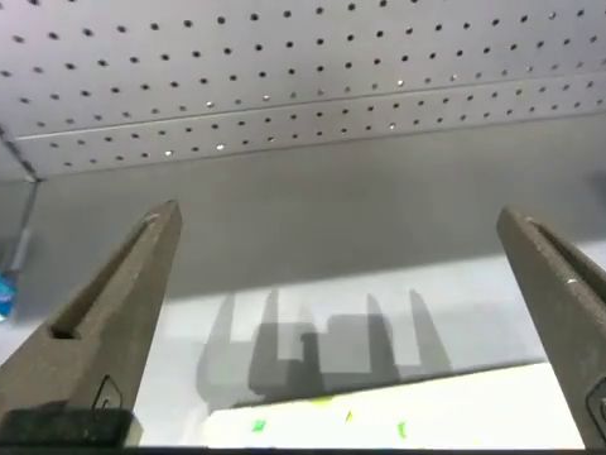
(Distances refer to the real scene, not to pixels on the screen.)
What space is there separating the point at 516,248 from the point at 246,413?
215 millimetres

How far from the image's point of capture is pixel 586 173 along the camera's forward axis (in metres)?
0.386

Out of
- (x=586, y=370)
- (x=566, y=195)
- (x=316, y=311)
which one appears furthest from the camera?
(x=566, y=195)

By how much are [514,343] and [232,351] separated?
0.654 ft

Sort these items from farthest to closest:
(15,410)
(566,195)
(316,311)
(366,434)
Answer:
(566,195), (316,311), (366,434), (15,410)

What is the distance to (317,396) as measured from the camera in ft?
0.890

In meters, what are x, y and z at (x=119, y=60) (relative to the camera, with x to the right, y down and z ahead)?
(-0.151, -0.137, 0.343)

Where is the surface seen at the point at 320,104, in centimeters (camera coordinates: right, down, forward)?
(1.6, -11.7, 39.4)

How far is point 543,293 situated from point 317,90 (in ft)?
1.051

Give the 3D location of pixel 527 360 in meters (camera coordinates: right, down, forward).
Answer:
(0.154, 0.092, 0.278)

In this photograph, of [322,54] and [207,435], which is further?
[322,54]

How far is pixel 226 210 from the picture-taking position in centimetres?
37.8

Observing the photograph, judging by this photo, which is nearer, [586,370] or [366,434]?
[586,370]

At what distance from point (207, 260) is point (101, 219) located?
117 mm

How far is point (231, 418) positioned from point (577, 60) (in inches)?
17.30

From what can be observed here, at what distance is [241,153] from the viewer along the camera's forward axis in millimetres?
424

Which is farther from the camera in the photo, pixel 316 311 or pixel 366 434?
pixel 316 311

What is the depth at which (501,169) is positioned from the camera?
0.393 meters

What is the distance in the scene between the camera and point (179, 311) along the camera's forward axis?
0.317 m

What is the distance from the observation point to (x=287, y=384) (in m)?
0.277

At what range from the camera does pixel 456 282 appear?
320 mm

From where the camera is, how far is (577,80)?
16.08 inches

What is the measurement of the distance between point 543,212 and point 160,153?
1.189 ft
